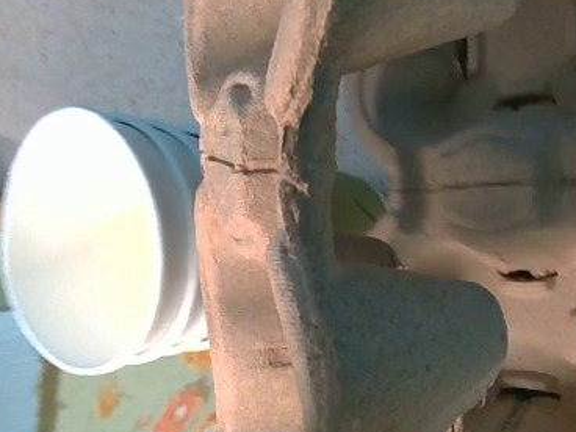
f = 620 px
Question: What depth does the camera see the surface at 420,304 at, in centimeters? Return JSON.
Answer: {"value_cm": 9.5}

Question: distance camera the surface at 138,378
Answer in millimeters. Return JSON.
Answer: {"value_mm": 311}

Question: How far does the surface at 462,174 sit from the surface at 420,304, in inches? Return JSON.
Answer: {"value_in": 4.4}

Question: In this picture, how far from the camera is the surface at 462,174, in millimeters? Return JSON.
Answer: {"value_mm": 196}

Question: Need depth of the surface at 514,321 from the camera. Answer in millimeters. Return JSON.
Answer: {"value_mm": 218}

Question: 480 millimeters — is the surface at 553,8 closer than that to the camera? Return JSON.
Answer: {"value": true}

